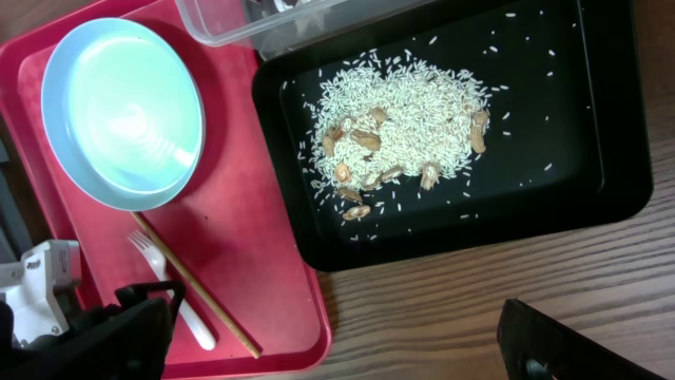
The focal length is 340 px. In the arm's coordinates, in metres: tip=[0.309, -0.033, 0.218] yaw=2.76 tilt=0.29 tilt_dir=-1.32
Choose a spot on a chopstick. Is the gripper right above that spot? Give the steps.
Chopstick: pixel (143, 225)
Going straight down, the gripper lands at: (379, 180)
Gap right in the image ≈ -0.255 m
Gap up in the image ≈ -0.059 m
Image right, in the arm's axes = (cos(yaw), sin(yaw)) = (cos(2.76), sin(2.76)) = (-0.928, 0.372)
Image up, in the arm's axes = (-sin(yaw), cos(yaw)) = (-0.372, -0.928)
Move = gap right * image right + gap up * image up = -0.255 * (-0.928, 0.372) + (-0.059) * (-0.372, -0.928) = (0.259, -0.040) m
Goal = tip + move = (0.309, -0.033) + (0.259, -0.040) = (0.568, -0.073) m
Length of the move = sqrt(0.259^2 + (-0.040)^2) = 0.262 m
Lined up (within 0.02 m)? 0.262 >= 0.02, so no
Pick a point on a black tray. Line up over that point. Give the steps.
Black tray: pixel (592, 191)
Going straight down, the gripper lands at: (379, 180)
Gap right in the image ≈ 0.175 m
Gap up in the image ≈ -0.004 m
Image right, in the arm's axes = (cos(yaw), sin(yaw)) = (cos(2.76), sin(2.76)) = (-0.928, 0.372)
Image up, in the arm's axes = (-sin(yaw), cos(yaw)) = (-0.372, -0.928)
Move = gap right * image right + gap up * image up = 0.175 * (-0.928, 0.372) + (-0.004) * (-0.372, -0.928) = (-0.161, 0.069) m
Goal = tip + move = (0.309, -0.033) + (-0.161, 0.069) = (0.148, 0.036) m
Length of the move = sqrt((-0.161)^2 + 0.069^2) = 0.175 m
Already lined up (within 0.02 m)? 0.175 >= 0.02, so no
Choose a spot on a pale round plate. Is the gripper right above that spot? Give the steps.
Pale round plate: pixel (122, 111)
Going straight down, the gripper lands at: (379, 180)
Gap right in the image ≈ -0.264 m
Gap up in the image ≈ 0.063 m
Image right, in the arm's axes = (cos(yaw), sin(yaw)) = (cos(2.76), sin(2.76)) = (-0.928, 0.372)
Image up, in the arm's axes = (-sin(yaw), cos(yaw)) = (-0.372, -0.928)
Move = gap right * image right + gap up * image up = -0.264 * (-0.928, 0.372) + 0.063 * (-0.372, -0.928) = (0.222, -0.157) m
Goal = tip + move = (0.309, -0.033) + (0.222, -0.157) = (0.531, -0.190) m
Length of the move = sqrt(0.222^2 + (-0.157)^2) = 0.272 m
Lined up (within 0.02 m)? 0.272 >= 0.02, so no
